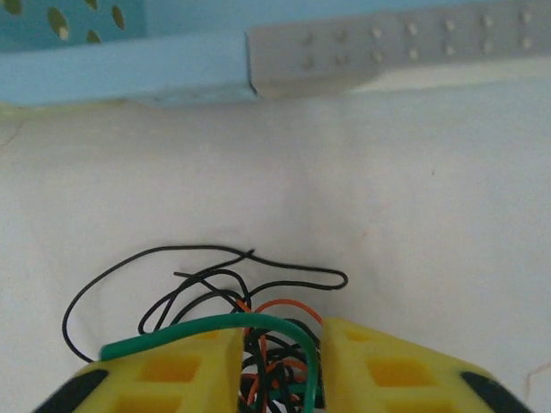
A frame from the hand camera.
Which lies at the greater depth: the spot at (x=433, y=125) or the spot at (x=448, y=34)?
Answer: spot at (x=433, y=125)
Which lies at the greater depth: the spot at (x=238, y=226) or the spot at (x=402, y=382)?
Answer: spot at (x=238, y=226)
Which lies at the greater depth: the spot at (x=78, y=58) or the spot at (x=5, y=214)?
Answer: spot at (x=5, y=214)
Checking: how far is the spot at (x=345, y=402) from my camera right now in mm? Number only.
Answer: 66
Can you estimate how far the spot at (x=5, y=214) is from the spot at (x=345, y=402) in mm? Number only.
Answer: 183
